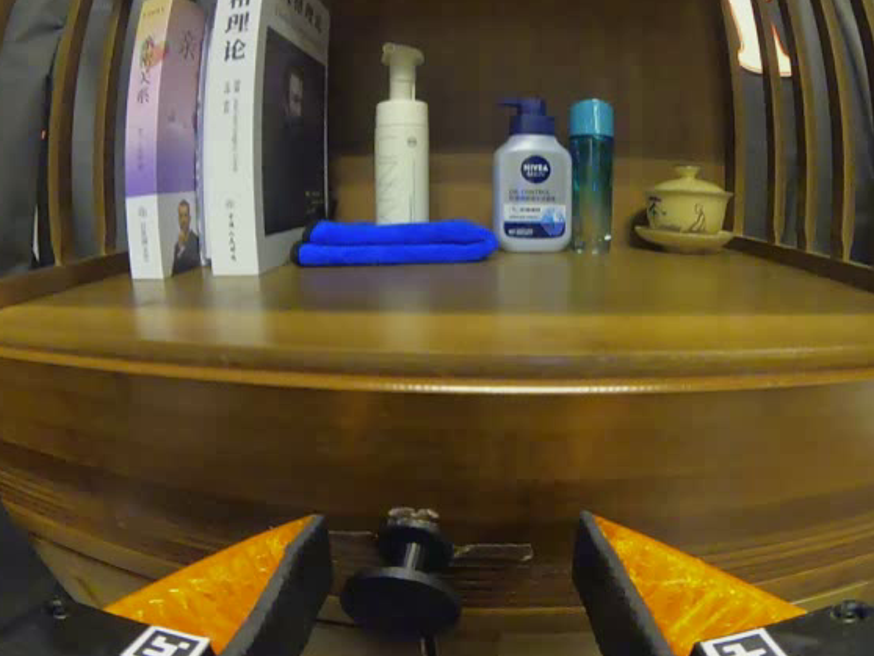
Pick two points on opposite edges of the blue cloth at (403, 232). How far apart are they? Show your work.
True span ~ 12.3 cm
Edge pixels: (310, 231), (492, 233)
Span in pixels = sqrt((492 - 310)**2 + (233 - 231)**2) = 182 px
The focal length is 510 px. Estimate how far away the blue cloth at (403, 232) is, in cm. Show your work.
Distance = focal length * true span / span in pixels = 510 * 12.3 / 182 = 34.5 cm
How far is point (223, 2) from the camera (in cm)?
25.0
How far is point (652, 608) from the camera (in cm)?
8.9
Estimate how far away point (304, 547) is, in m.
0.121
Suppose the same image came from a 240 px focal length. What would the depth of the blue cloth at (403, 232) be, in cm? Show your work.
Distance = focal length * true span / span in pixels = 240 * 12.3 / 182 = 16.2 cm
